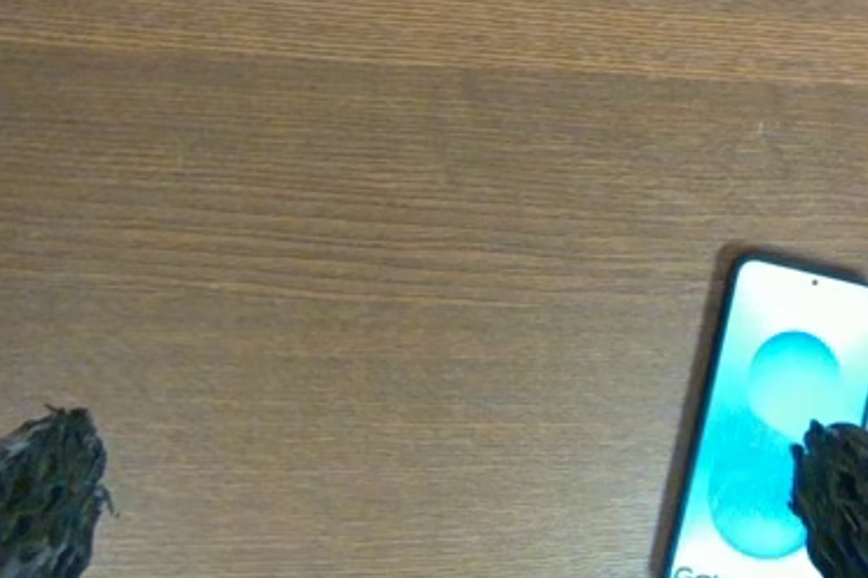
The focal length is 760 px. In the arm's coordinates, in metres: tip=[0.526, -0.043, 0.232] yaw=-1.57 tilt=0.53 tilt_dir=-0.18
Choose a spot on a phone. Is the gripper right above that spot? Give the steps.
Phone: pixel (796, 359)
Going straight down, the gripper lands at: (402, 299)
Error right in the picture ≈ 0.178 m
Error up in the picture ≈ -0.027 m
Picture right, in the arm's axes = (cos(yaw), sin(yaw)) = (cos(-1.57), sin(-1.57)) = (0.001, -1.000)
Picture up, in the arm's axes = (-sin(yaw), cos(yaw)) = (1.000, 0.001)
Move = error right × picture right + error up × picture up = 0.178 × (0.001, -1.000) + (-0.027) × (1.000, 0.001) = (-0.027, -0.178) m
New position = tip + move = (0.526, -0.043) + (-0.027, -0.178) = (0.499, -0.221) m
Distance to move = √((-0.027)² + (-0.178)²) = 0.180 m
Lined up (within 0.02 m)? 0.180 ≥ 0.02, so no
